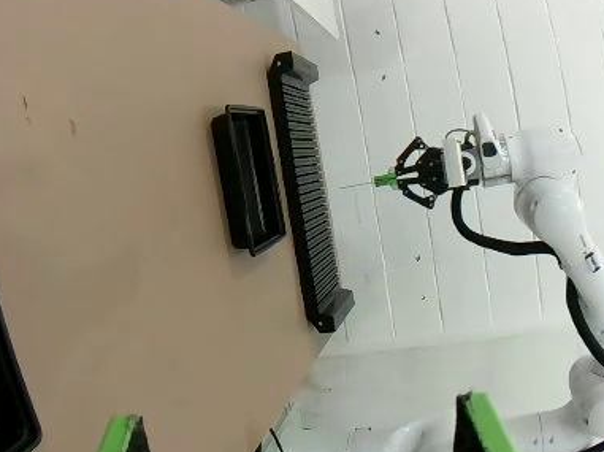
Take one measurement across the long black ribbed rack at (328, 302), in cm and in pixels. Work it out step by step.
Physical size ≈ 47.1 cm
Opposite edges: (288, 53), (332, 331)
Size in pixels = √((332 − 288)² + (331 − 53)²) = 281 px
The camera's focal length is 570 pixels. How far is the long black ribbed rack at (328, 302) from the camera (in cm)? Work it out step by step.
Depth = focal length × physical size / size in pixels = 570 × 47.1 / 281 = 95.5 cm
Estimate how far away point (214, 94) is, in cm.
70.6
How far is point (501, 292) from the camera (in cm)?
206.7
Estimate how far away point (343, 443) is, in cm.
110.3
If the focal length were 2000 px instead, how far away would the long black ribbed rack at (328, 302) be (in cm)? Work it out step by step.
Depth = focal length × physical size / size in pixels = 2000 × 47.1 / 281 = 335.2 cm
